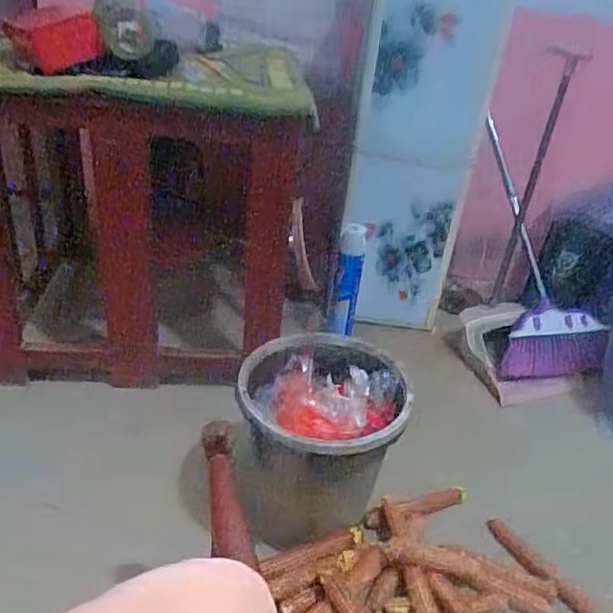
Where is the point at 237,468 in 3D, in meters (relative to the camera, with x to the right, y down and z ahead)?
(-0.111, 0.260, 0.947)

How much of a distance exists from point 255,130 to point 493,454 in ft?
3.141

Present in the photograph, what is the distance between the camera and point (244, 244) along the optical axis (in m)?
1.513

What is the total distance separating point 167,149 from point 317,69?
0.625 metres

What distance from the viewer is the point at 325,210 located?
5.138ft

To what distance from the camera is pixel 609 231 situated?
162.7 centimetres

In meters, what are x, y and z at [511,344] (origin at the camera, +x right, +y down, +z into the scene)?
(0.527, 0.098, 1.517)

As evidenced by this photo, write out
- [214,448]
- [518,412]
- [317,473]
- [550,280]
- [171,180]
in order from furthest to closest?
[550,280], [518,412], [171,180], [317,473], [214,448]

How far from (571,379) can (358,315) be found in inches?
22.46

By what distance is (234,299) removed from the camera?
157.3cm

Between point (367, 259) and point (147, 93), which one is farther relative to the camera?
point (367, 259)

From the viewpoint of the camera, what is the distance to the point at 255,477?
0.950 metres

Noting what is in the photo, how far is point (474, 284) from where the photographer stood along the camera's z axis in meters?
1.816

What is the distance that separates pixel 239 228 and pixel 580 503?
40.11 inches

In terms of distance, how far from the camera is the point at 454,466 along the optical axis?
147.6cm

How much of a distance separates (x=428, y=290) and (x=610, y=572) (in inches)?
30.44

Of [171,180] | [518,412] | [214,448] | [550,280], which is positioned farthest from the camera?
[550,280]

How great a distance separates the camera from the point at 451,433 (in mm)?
1516

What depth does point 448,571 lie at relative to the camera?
0.946 meters

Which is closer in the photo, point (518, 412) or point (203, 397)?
point (203, 397)

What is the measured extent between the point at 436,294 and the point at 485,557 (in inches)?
31.00

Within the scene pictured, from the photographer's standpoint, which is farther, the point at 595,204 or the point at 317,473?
the point at 595,204

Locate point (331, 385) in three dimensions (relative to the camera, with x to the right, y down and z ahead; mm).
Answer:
(42, 133, 997)
